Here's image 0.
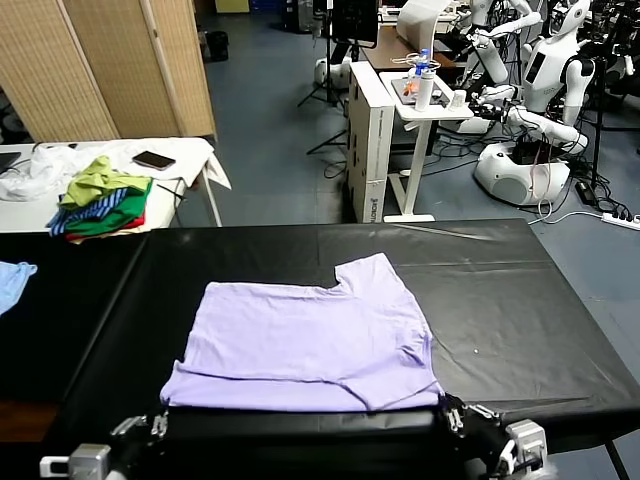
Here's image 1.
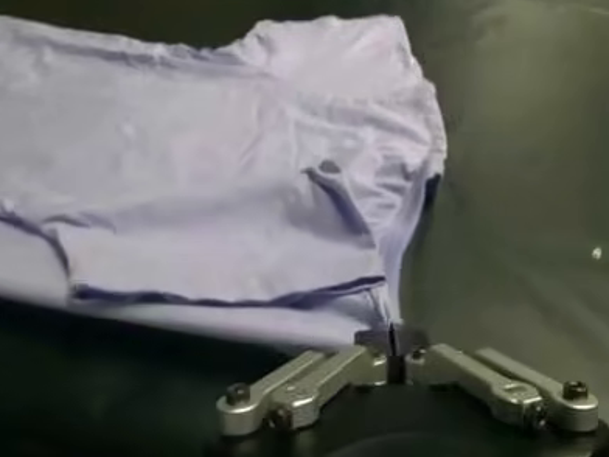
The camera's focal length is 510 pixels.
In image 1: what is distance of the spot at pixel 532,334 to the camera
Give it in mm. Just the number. 258
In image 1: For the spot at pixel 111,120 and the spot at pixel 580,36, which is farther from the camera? spot at pixel 580,36
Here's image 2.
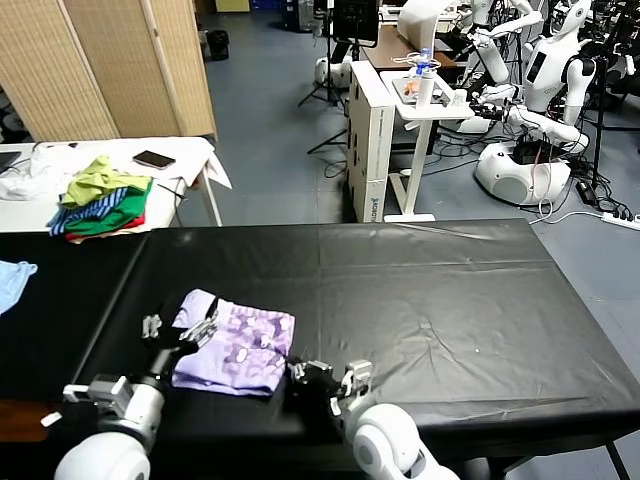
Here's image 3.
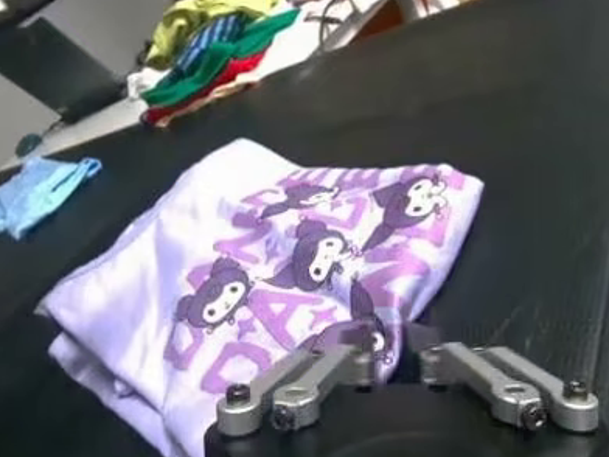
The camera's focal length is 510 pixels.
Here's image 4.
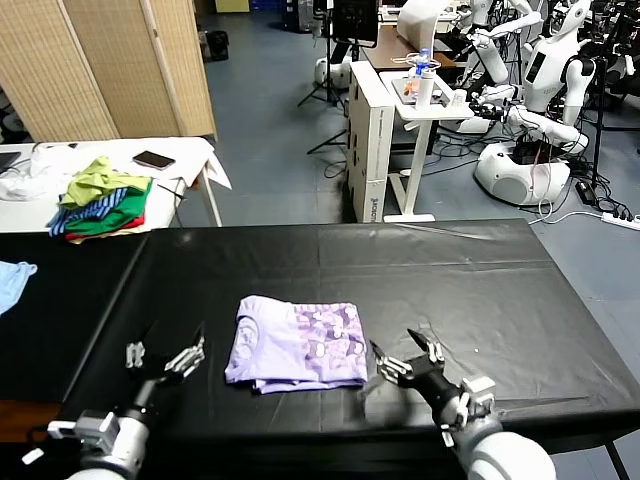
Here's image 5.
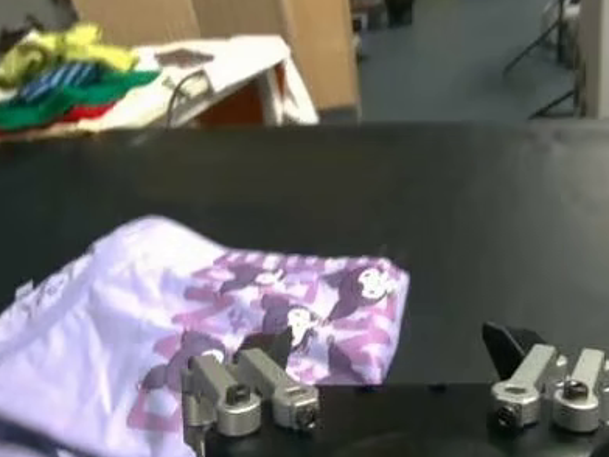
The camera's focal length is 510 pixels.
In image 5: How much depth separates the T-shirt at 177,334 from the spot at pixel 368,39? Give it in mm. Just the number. 4201
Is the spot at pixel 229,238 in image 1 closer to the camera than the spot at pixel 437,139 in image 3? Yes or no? yes
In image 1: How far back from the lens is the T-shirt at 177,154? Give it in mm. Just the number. 355
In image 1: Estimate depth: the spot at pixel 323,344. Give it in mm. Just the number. 248
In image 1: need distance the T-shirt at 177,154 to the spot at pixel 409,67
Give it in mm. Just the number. 212
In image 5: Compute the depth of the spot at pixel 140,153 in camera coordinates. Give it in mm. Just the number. 732
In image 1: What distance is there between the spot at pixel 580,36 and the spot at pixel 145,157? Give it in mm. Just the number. 435
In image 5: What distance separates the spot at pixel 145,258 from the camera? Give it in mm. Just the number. 393
